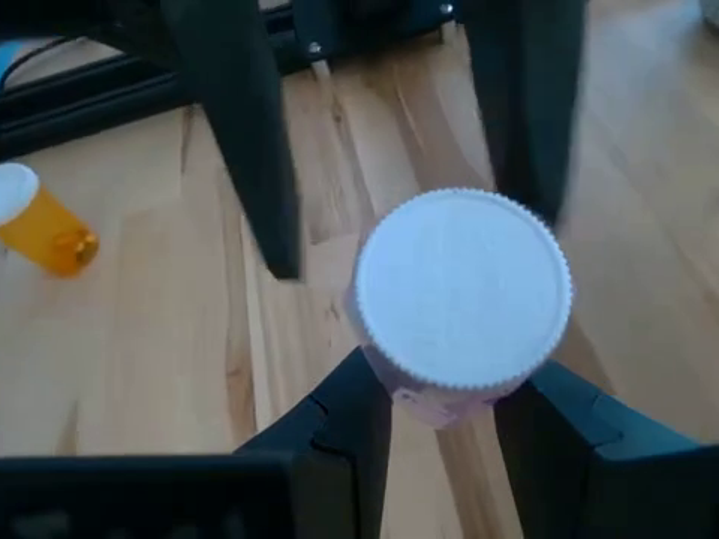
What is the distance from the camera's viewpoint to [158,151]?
39.0 cm

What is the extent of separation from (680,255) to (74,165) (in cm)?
43.5

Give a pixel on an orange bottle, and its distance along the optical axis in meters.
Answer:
(36, 225), 0.308 meters

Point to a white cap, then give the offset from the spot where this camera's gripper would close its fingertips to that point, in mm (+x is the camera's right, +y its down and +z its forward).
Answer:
(463, 285), offset (-6, -17, -48)

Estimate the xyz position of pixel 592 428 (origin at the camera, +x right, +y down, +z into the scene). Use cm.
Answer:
(3.1, 2.1, 6.2)

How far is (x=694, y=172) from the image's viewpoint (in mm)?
271

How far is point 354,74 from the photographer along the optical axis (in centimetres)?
38.8

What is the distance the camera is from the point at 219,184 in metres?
0.355

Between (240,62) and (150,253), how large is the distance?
0.276 metres

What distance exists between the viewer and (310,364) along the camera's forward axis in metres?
0.265

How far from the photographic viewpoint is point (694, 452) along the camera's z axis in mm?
40

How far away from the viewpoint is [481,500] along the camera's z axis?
0.211m

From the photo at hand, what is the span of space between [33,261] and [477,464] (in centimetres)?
30.0

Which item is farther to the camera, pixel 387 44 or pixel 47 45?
pixel 47 45

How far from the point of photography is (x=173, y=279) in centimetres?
31.9

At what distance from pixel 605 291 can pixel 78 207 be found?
1.203 ft

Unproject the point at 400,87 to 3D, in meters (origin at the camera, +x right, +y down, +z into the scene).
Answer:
(0.032, -0.138, 0.367)

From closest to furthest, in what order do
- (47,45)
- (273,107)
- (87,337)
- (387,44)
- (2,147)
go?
1. (273,107)
2. (87,337)
3. (387,44)
4. (2,147)
5. (47,45)
